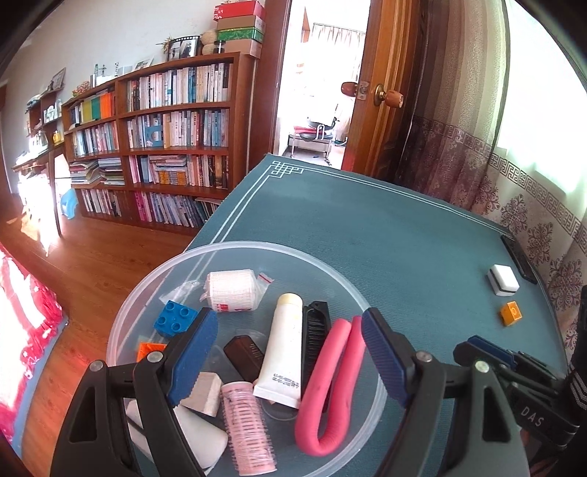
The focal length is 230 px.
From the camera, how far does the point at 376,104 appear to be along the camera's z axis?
0.500 metres

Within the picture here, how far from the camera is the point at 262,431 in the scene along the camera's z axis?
0.110 m

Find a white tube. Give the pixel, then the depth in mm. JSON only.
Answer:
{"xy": [281, 352], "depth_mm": 148}

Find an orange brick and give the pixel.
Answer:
(511,312)

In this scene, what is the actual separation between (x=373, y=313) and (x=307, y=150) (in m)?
3.335

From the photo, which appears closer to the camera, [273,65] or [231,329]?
[231,329]

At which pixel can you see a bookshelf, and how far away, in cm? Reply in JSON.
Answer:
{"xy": [165, 147], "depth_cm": 105.2}

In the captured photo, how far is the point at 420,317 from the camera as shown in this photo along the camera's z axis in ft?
0.718

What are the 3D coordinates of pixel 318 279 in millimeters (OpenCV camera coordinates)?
(28, 27, 214)

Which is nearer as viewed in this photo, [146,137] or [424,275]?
[424,275]

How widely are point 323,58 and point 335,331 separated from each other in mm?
4250

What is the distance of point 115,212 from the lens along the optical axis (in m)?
1.382

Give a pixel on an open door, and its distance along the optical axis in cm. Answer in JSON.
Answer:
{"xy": [382, 92], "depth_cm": 46.6}

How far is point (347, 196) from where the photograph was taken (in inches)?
15.86

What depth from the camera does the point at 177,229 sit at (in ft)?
4.555

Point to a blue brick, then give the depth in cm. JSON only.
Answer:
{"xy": [174, 321], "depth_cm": 16.5}

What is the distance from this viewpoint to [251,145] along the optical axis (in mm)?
1183

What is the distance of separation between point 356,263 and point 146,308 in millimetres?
241

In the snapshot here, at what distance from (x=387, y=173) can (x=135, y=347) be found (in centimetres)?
109.9

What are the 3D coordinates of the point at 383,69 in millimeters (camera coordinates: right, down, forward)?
(265, -509, 437)

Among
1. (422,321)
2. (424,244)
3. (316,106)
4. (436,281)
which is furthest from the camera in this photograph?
(316,106)

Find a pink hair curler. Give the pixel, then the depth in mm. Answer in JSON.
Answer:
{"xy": [250, 426], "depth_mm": 110}

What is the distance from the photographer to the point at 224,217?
1.038 ft
